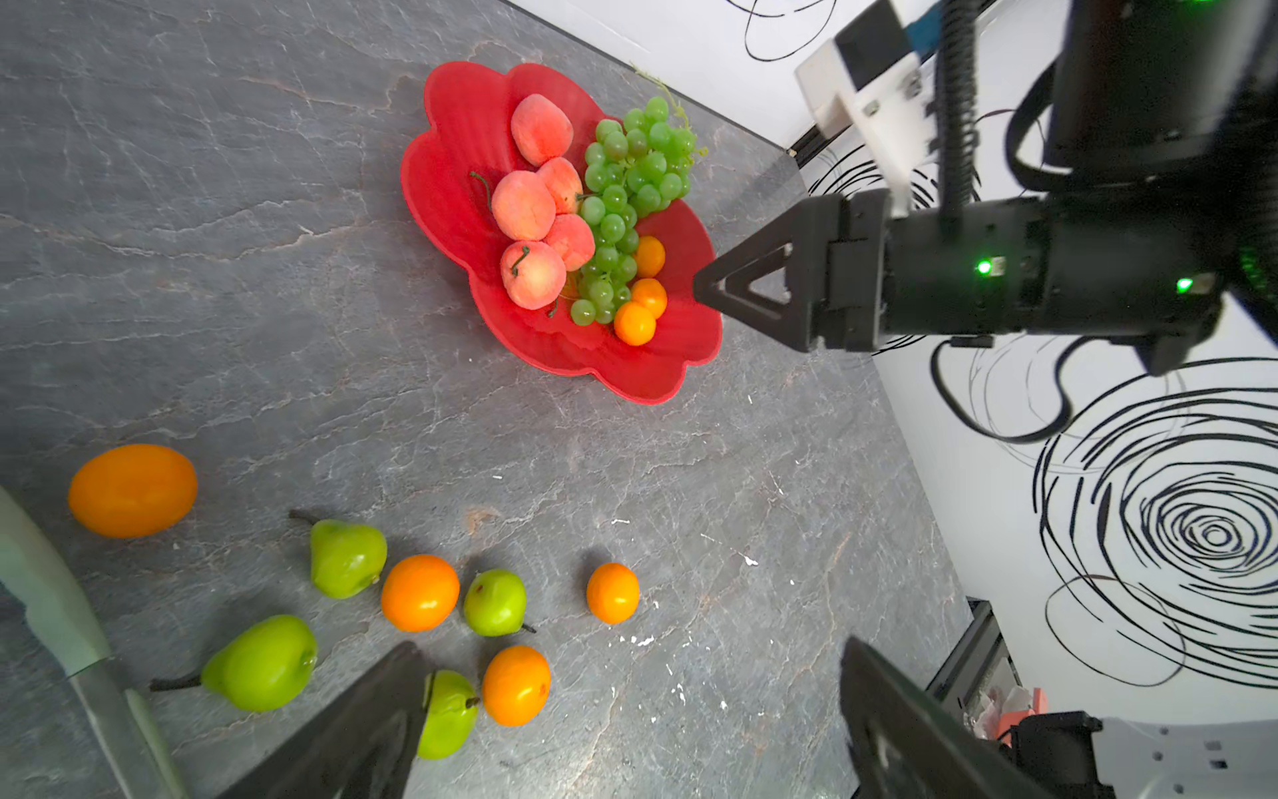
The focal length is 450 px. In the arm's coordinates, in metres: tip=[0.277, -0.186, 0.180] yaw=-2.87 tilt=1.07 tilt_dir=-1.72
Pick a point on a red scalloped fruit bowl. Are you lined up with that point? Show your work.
Red scalloped fruit bowl: pixel (472, 95)
Going straight down, the gripper lands at: (422, 647)
Gap right in the image ~ -0.041 m (measured in the arm's xy plane; from this camera angle, the point appears right of the landing spot)
Gap up in the image ~ 0.305 m
Image right, in the arm's axes = (cos(yaw), sin(yaw)) = (cos(-2.87), sin(-2.87)) = (-0.963, -0.268)
Image up, in the arm's axes = (-sin(yaw), cos(yaw)) = (0.268, -0.963)
Move = gap right * image right + gap up * image up = -0.041 * (-0.963, -0.268) + 0.305 * (0.268, -0.963) = (0.121, -0.283) m
Target = tip + move = (0.277, -0.186) + (0.121, -0.283) = (0.398, -0.469) m
Distance to move = sqrt(0.121**2 + (-0.283)**2) = 0.308 m
Lined up (within 0.02 m)? 0.308 >= 0.02, so no
